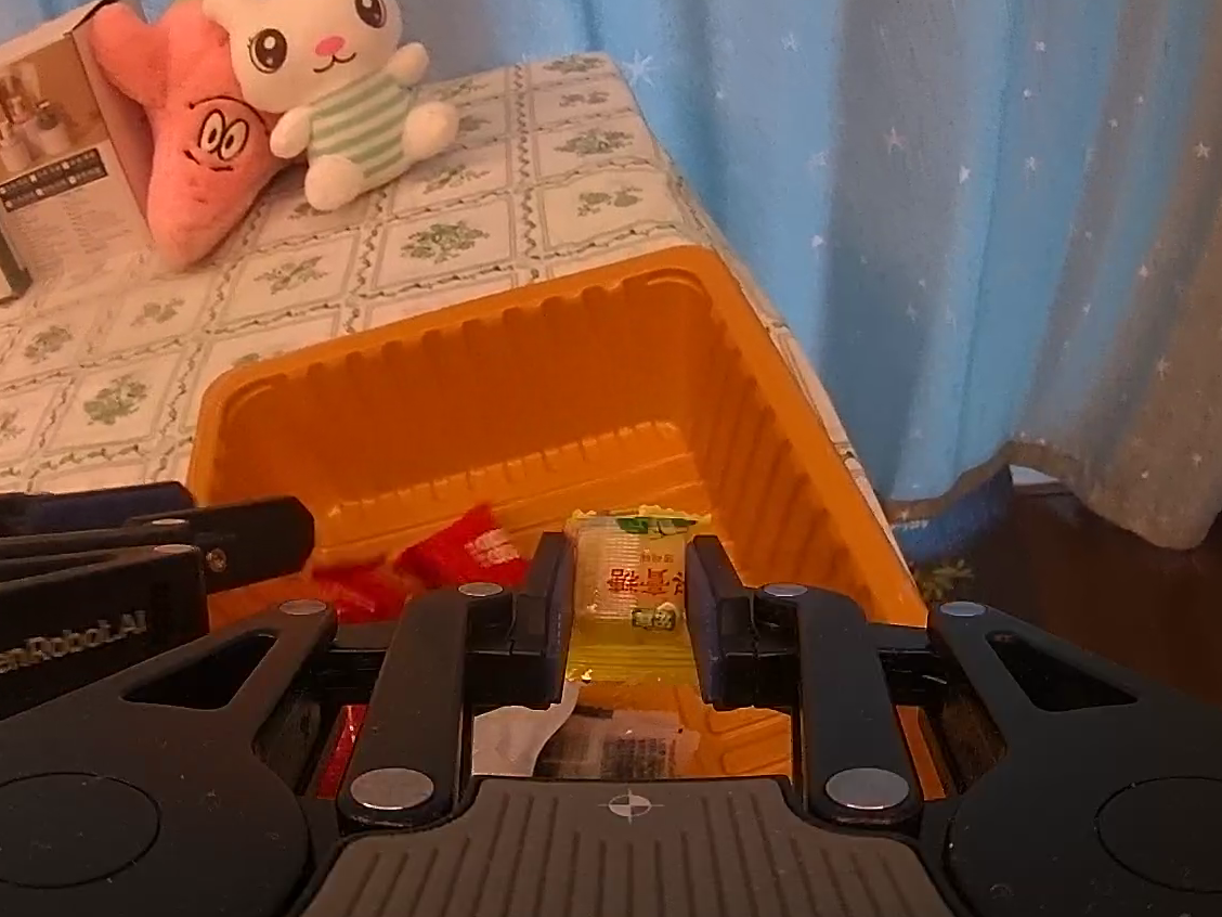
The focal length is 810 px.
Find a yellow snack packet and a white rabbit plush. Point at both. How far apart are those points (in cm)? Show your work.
Yellow snack packet: at (627, 631), depth ~ 12.4 cm
White rabbit plush: at (320, 59), depth ~ 47.4 cm
Gap in the image plane ~ 31.1 cm
Depth gap = 47.4 - 12.4 = 35.0 cm
Distance = sqrt(gap in the image plane**2 + depth gap**2) = sqrt(31.1**2 + 35.0**2) = 46.8 cm
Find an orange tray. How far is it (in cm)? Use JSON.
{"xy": [633, 380], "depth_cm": 33.3}
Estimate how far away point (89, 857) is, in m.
0.041
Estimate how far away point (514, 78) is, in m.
0.669
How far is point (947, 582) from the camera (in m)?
1.087
